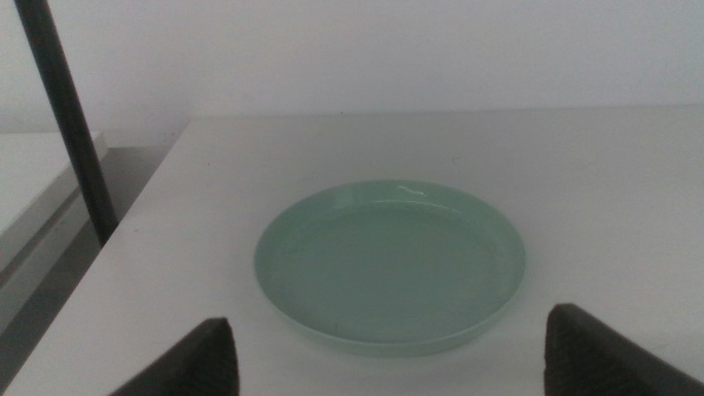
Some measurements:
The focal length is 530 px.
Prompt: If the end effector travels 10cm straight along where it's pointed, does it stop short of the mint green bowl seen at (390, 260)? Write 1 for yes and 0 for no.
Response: 1

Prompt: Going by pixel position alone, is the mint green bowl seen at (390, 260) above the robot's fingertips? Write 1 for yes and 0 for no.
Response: 1

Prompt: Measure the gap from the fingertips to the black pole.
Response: 36.9cm

